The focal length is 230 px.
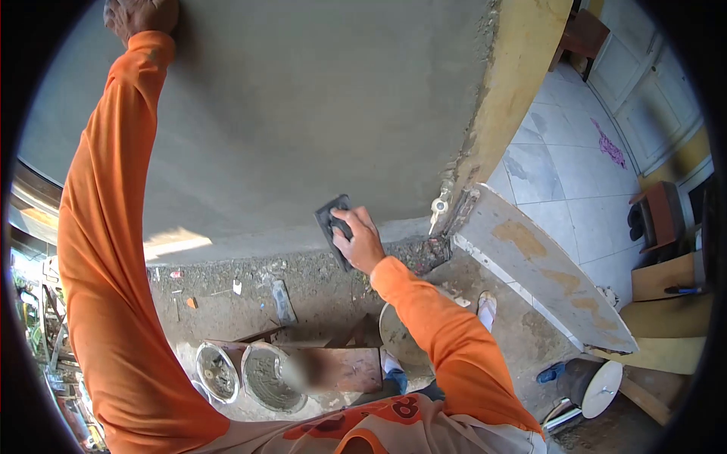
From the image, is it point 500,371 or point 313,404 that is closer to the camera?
point 500,371

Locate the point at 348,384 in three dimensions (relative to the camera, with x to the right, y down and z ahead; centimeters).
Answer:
(-6.3, 51.2, 67.0)

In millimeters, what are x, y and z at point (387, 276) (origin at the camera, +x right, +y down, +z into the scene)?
(34, 72, 384)

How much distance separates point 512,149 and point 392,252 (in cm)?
99.1

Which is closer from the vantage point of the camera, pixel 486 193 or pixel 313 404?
pixel 486 193

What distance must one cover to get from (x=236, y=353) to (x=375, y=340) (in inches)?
30.38

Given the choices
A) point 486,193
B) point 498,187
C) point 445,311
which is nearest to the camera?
point 445,311

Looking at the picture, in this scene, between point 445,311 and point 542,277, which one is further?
point 542,277

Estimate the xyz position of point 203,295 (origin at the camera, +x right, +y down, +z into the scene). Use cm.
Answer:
(-132.6, 50.6, 150.4)

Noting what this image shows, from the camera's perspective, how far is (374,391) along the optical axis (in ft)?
2.157

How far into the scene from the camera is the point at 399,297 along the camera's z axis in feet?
1.214

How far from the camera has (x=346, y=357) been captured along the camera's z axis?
2.300ft

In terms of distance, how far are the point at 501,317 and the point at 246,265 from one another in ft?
5.360

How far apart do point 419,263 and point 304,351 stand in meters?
0.807

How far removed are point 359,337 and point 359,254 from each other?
75.4 centimetres

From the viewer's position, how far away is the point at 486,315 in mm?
961

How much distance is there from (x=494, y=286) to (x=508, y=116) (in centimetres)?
91.9

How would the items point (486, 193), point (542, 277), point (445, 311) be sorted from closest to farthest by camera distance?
1. point (445, 311)
2. point (486, 193)
3. point (542, 277)

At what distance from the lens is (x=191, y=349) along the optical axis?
143.0cm

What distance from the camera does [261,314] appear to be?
1402 millimetres

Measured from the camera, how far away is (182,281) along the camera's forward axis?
159.0 cm

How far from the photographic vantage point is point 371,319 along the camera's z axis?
124.0 cm

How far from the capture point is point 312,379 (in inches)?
27.54
